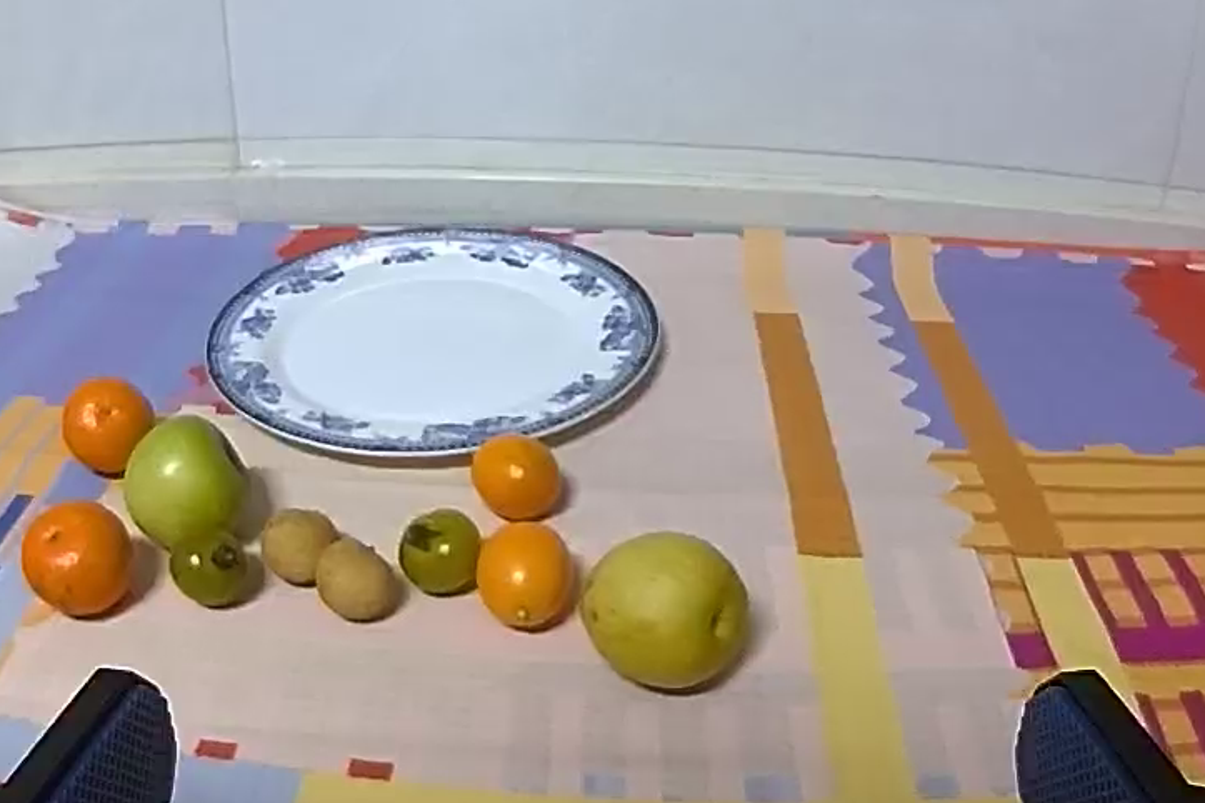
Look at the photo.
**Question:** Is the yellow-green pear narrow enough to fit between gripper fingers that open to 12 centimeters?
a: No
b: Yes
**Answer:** b

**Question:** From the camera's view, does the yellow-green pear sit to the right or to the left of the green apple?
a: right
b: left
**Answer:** a

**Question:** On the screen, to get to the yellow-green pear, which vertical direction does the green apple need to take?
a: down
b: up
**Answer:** a

